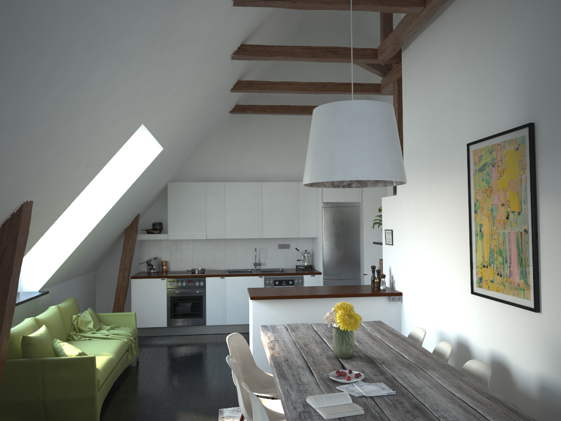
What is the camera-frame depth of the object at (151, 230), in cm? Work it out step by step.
Edges: (141, 231), (162, 231)
Physical span across the view ≈ 33.9 cm
Span in the image = 162 − 141 = 21 px
Focal length ≈ 490 px
Depth = focal length × physical span ÷ span in the image = 490 × 33.9 ÷ 21 = 791.0 cm
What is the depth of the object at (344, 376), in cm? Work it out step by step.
Edges: (329, 375), (363, 375)
Physical span across the view ≈ 19.9 cm
Span in the image = 363 − 329 = 34 px
Depth = focal length × physical span ÷ span in the image = 490 × 19.9 ÷ 34 = 286.8 cm
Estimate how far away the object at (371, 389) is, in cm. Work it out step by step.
Edges: (352, 384), (395, 393)
Physical span across the view ≈ 23.6 cm
Span in the image = √((395 − 352)² + (393 − 384)²) = 44 px
Depth = focal length × physical span ÷ span in the image = 490 × 23.6 ÷ 44 = 262.8 cm
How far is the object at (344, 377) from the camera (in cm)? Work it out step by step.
Edges: (328, 375), (364, 375)
Physical span across the view ≈ 20.5 cm
Span in the image = 364 − 328 = 36 px
Depth = focal length × physical span ÷ span in the image = 490 × 20.5 ÷ 36 = 279.0 cm
